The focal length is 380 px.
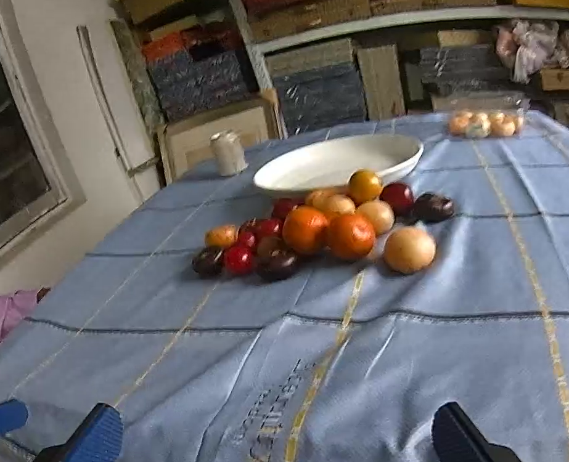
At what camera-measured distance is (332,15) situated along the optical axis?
140.2 centimetres

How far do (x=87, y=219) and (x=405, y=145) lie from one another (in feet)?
4.528

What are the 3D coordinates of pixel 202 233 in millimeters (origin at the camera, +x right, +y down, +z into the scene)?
(-116, 2, 532)

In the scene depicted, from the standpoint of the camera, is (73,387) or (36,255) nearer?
(73,387)

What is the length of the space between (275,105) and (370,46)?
50.6 cm

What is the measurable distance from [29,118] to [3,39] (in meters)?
0.418

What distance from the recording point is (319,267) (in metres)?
0.367

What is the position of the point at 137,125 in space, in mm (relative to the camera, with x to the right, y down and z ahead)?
(-738, -565, 1791)

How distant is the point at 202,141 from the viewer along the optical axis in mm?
1772

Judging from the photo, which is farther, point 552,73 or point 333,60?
point 333,60

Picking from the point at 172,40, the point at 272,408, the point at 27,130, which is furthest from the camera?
the point at 172,40

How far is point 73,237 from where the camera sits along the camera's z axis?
55.20 inches

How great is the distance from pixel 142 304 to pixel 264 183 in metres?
0.272

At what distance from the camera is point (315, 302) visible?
0.306 metres

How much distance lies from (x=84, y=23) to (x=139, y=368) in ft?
6.190

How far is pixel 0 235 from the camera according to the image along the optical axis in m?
1.185

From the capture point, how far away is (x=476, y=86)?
4.451 ft

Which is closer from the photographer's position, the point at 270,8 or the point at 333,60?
the point at 270,8

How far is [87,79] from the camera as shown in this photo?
1.526m

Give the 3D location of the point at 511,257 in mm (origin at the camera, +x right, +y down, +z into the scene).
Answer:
(203, 15, 296)

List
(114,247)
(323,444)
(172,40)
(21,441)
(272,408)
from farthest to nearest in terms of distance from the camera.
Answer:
(172,40) → (114,247) → (21,441) → (272,408) → (323,444)

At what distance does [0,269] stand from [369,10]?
67.86 inches

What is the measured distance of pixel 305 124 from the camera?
1.716 meters
